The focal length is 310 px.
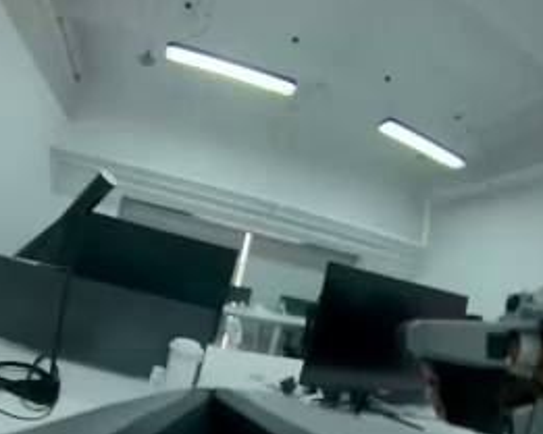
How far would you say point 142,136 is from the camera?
363.1cm

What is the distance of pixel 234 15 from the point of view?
2.81m

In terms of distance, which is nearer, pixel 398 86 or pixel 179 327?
pixel 179 327

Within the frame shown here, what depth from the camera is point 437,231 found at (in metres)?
4.76

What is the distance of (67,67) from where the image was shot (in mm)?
3121

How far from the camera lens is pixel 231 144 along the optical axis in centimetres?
402.5

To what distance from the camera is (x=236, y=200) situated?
3.73 metres

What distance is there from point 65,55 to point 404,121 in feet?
13.86

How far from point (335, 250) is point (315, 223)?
817 mm

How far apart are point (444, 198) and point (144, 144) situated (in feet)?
14.43

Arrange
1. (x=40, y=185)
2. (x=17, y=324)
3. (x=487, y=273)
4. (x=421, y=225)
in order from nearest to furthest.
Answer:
(x=17, y=324), (x=40, y=185), (x=487, y=273), (x=421, y=225)

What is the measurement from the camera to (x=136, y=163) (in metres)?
3.29

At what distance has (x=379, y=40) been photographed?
2.87 metres

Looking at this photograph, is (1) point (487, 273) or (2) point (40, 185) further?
(1) point (487, 273)

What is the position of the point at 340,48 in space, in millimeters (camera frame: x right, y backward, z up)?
(741, -3073, 1710)

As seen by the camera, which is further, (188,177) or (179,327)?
(188,177)

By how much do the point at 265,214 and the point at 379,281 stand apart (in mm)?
3093

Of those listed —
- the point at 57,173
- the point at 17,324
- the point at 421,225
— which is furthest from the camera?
the point at 421,225

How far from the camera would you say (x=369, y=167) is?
4.72 m

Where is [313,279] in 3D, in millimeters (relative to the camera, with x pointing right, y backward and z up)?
(616, -4545, -897)

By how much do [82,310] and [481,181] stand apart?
4804 millimetres

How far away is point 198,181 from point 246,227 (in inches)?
39.31

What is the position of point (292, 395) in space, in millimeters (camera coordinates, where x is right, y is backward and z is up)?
(92, -1014, -624)
